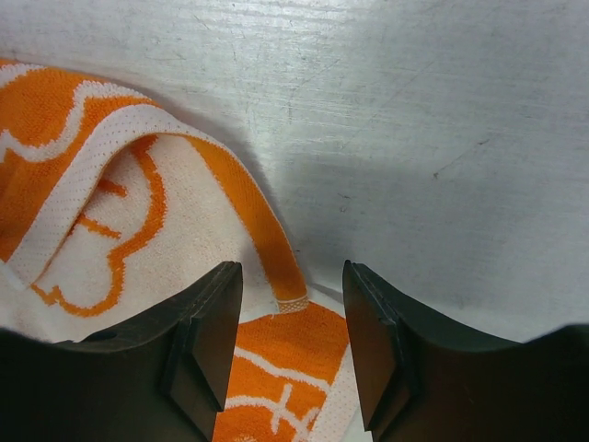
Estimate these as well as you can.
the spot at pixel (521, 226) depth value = 0.132 metres
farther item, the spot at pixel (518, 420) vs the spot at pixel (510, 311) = The spot at pixel (510, 311)
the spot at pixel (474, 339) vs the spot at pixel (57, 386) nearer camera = The spot at pixel (57, 386)
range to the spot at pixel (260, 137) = 0.140 metres
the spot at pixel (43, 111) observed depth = 0.140 metres
